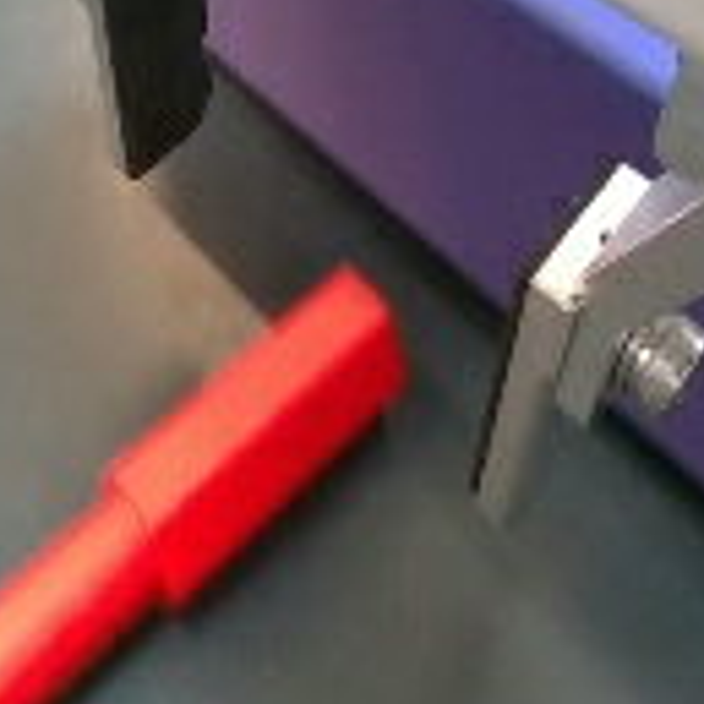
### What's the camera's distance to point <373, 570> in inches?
Approx. 6.1 inches

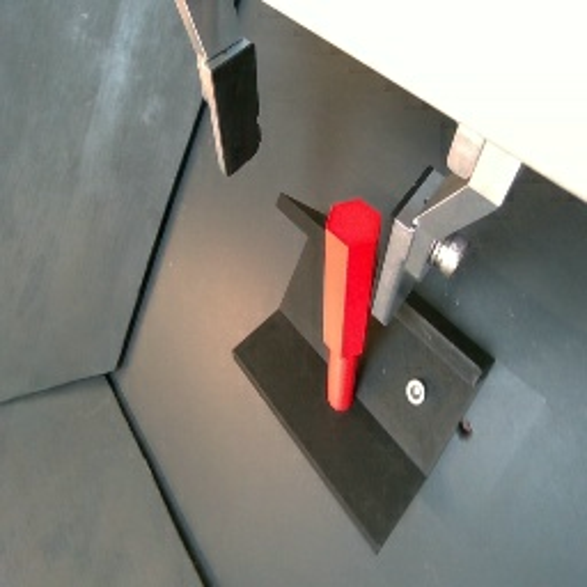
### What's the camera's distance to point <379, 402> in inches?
Approx. 8.0 inches

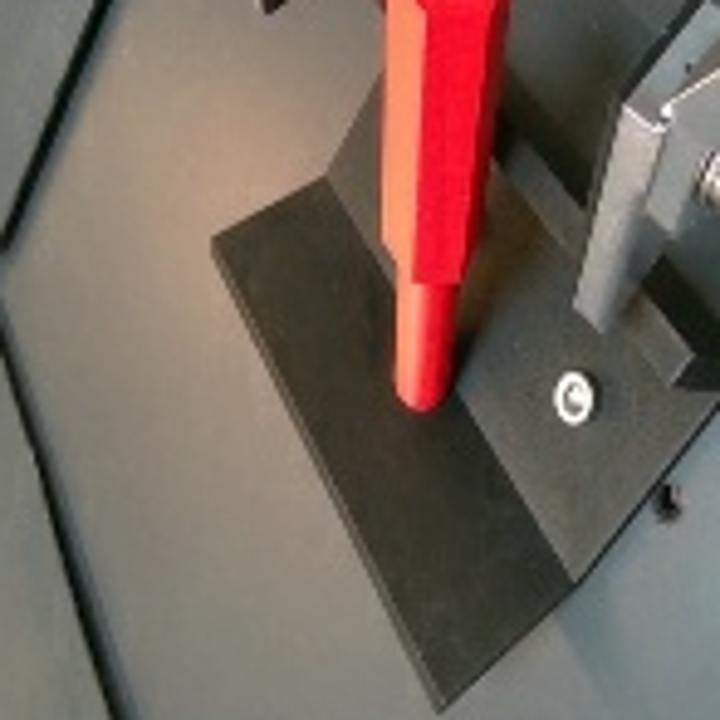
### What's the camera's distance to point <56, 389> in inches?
Approx. 13.7 inches

